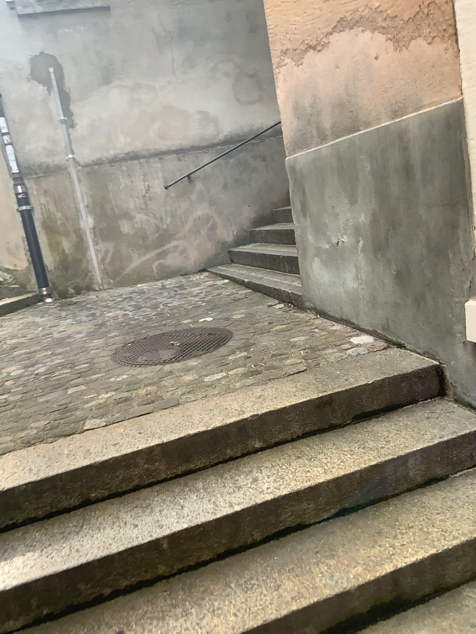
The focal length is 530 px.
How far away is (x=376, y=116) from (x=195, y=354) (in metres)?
1.49

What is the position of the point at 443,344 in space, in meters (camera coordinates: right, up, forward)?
(0.87, -0.14, 2.23)

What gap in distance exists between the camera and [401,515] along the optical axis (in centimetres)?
179

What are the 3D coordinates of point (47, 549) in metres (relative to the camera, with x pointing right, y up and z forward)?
(-0.59, -0.75, 1.65)

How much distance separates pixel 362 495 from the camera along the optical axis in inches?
73.5

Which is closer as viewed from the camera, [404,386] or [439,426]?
[439,426]

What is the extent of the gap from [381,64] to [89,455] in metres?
1.94

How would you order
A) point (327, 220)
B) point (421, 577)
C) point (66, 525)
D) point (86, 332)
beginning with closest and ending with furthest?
1. point (421, 577)
2. point (66, 525)
3. point (327, 220)
4. point (86, 332)

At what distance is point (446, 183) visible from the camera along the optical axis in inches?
77.9

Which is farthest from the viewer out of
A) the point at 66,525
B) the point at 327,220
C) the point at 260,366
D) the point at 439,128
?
the point at 327,220

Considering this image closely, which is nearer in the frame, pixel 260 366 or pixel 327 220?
pixel 260 366

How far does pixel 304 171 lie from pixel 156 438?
1.80m

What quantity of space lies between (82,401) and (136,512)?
82cm

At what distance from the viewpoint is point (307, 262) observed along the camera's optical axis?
10.8 feet

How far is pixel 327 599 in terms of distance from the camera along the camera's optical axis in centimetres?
152

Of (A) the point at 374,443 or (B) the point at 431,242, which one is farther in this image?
(B) the point at 431,242

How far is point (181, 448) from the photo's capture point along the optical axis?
1.96 metres

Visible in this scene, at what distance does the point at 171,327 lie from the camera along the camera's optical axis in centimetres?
361

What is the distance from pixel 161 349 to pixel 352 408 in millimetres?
1323

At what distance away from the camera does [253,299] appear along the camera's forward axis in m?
4.01

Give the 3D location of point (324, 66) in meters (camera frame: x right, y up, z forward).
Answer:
(0.43, 1.20, 2.61)

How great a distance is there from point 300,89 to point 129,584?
97.7 inches

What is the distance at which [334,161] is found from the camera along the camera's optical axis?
2723 mm
